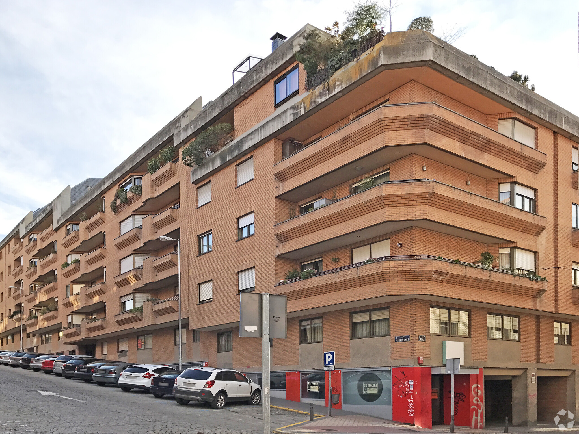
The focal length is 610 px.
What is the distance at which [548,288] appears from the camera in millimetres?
27516

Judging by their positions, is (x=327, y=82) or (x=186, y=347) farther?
(x=186, y=347)

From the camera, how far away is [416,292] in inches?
890

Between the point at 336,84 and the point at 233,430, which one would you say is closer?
the point at 233,430

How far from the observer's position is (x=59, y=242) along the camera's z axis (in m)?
60.7

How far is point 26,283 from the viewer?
69875 mm

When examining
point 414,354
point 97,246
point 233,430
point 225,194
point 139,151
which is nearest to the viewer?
point 233,430

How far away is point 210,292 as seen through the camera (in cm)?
3372

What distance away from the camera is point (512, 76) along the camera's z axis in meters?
30.6

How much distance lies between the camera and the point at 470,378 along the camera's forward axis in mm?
24703

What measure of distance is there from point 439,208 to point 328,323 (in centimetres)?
743

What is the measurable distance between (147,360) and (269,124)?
2189 centimetres

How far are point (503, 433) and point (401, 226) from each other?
836cm

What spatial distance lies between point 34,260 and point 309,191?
174 ft

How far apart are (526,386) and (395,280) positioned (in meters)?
9.07

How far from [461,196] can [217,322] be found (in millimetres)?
14957

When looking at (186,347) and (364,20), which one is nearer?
(364,20)

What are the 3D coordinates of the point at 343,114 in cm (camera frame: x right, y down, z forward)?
(237, -453, 2702)

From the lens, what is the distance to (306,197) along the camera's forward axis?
2959 cm

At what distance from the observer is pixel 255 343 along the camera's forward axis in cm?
3142

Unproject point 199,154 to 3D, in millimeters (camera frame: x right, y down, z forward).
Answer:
(-5140, -3586, 35094)

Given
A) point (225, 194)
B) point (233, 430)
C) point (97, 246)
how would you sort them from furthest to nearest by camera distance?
point (97, 246) → point (225, 194) → point (233, 430)

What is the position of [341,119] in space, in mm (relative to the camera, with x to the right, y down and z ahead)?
(2324, -4388, 27453)
